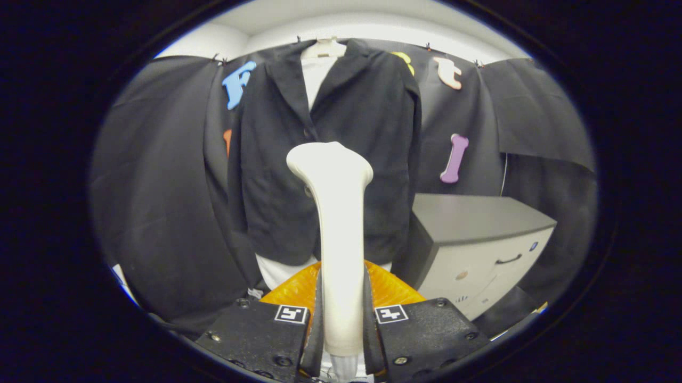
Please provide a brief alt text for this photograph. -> Robot gripper with steamer facing a hanging dark blazer
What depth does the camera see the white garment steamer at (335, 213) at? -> 12.9 cm
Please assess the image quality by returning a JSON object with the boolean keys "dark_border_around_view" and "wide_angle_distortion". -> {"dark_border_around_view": true, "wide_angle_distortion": true}
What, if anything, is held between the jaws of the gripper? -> A white handheld garment steamer
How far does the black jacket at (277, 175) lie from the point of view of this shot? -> 32.4 cm
